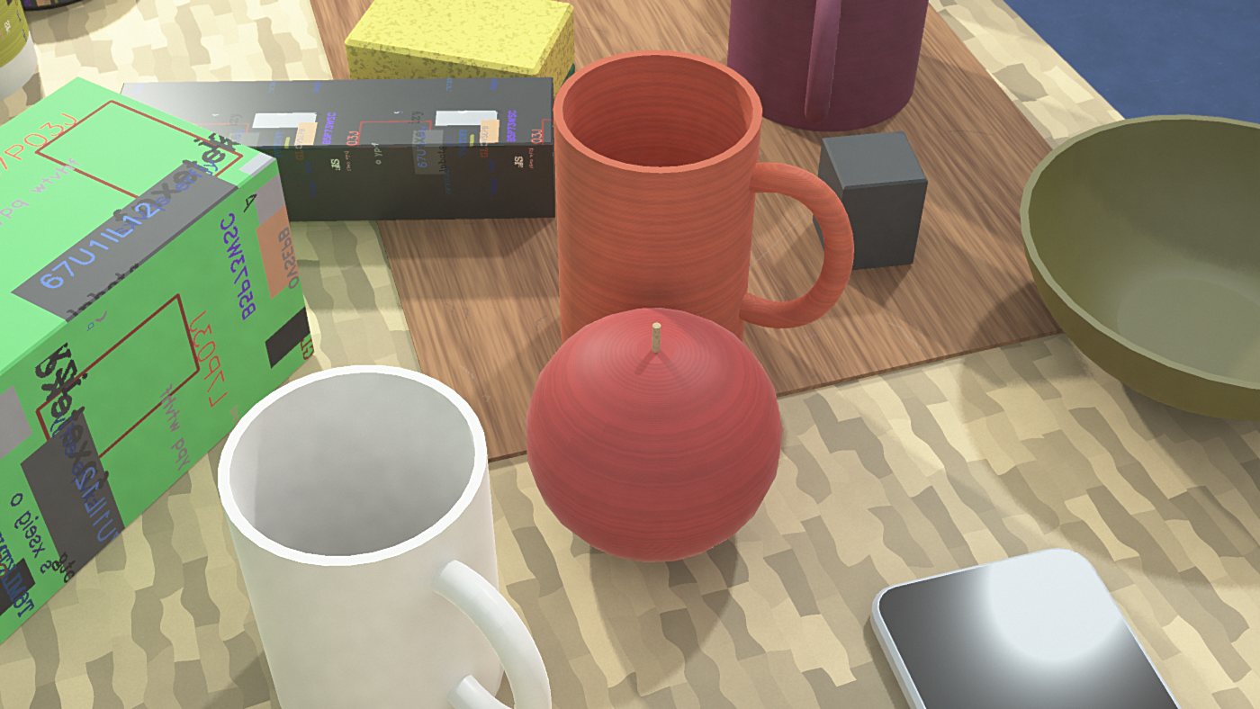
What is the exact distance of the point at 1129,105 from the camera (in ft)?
6.618

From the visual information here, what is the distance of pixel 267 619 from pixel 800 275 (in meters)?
0.270

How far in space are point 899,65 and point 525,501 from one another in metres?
0.270

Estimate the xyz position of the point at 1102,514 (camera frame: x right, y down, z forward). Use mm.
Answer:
(161, 54, 511)

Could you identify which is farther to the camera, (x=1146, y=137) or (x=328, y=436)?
(x=1146, y=137)

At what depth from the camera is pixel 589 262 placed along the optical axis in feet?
1.668

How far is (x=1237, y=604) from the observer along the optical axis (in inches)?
19.07

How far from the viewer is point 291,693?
430 mm

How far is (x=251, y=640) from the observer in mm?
472

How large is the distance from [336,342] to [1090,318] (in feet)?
0.897

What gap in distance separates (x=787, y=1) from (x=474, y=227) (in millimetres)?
160

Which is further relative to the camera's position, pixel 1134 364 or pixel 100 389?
pixel 1134 364

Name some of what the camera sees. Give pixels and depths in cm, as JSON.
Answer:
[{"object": "block", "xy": [876, 194], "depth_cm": 56.8}]

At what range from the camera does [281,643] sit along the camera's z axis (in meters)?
0.410

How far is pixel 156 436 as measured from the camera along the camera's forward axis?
1.634 feet

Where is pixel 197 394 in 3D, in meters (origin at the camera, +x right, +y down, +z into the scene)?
(-0.147, 0.014, 0.509)

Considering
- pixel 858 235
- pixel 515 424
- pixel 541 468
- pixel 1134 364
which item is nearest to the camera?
pixel 541 468

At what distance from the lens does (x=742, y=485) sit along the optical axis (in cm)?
45.6
